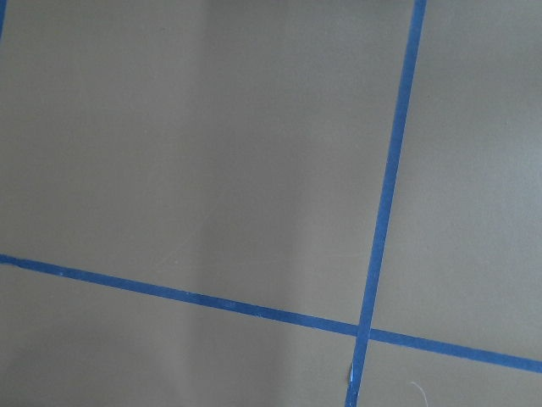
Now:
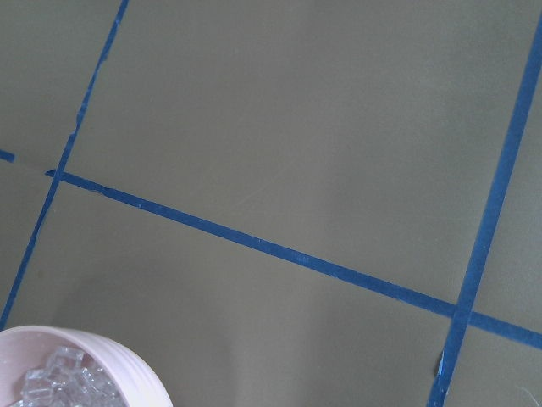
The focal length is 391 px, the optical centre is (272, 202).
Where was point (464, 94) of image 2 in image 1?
[348, 145]
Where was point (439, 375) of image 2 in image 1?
[351, 381]
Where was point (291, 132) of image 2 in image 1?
[201, 189]
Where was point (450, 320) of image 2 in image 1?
[355, 337]
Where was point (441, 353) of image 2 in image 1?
[351, 365]
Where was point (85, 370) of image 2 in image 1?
out of view
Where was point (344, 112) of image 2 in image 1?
[247, 167]
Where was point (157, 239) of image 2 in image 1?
[86, 304]
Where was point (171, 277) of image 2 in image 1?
[108, 338]
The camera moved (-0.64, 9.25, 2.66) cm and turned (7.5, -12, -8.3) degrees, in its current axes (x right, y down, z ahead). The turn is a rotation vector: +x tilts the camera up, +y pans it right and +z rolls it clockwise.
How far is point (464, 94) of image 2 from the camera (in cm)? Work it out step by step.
Match in image 1: (348, 145)
Lens distortion: small
Without the rotation = (348, 145) rotated by (-7.5, 12, 8.3) degrees = (441, 213)
Shift in y = 213 − 94 = 119 px
Pixels from centre = 213 − 202 = 11 px
Depth = (focal length × move down − pixels from centre × move ahead) ÷ shift = (391 × 9.25 − 11 × 2.66) ÷ 119 = (3616.75 − 29.26) ÷ 119 = 3587.49 ÷ 119 = 30.1 cm
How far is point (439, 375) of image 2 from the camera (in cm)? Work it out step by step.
Match in image 1: (351, 381)
Lens distortion: small
Without the rotation = (351, 381) rotated by (-7.5, 12, 8.3) degrees = (416, 479)
Shift in y = 479 − 375 = 104 px
Pixels from centre = 479 − 202 = 277 px
Depth = (focal length × move down − pixels from centre × move ahead) ÷ shift = (391 × 9.25 − 277 × 2.66) ÷ 104 = (3616.75 − 736.82) ÷ 104 = 2879.93 ÷ 104 = 27.7 cm
